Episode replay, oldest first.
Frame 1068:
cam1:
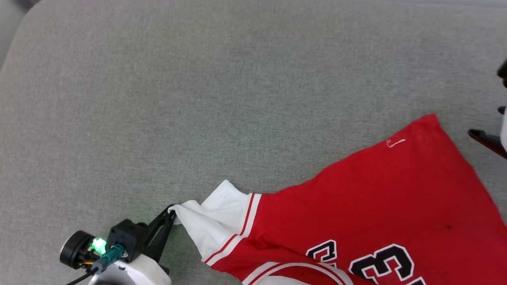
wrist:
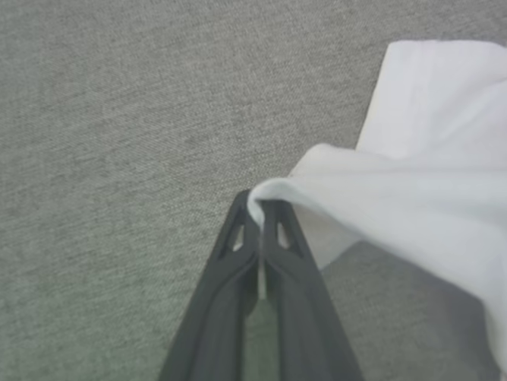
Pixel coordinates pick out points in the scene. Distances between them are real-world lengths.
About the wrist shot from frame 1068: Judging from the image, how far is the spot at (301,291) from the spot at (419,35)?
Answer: Roughly 12.2 centimetres
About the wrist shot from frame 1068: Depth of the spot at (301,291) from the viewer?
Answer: Roughly 7.2 centimetres
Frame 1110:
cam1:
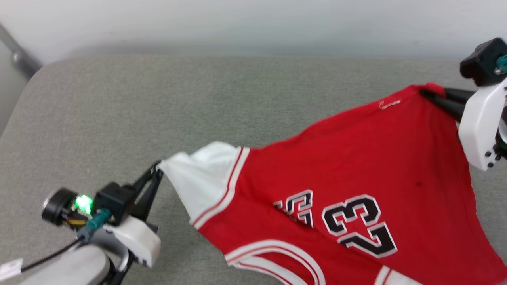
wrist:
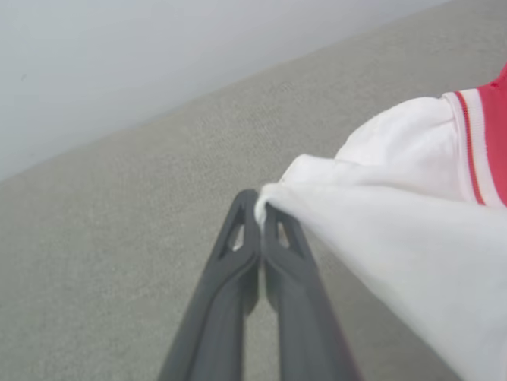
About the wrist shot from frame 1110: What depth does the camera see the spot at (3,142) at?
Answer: Roughly 57.1 centimetres
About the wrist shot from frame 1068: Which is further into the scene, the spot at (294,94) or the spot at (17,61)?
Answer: The spot at (17,61)
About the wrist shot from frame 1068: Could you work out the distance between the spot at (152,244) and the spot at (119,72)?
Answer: Roughly 7.4 centimetres
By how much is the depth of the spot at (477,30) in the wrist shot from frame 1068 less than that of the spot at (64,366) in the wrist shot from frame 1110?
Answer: 9.9 centimetres
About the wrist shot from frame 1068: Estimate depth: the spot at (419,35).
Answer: Roughly 14.2 centimetres
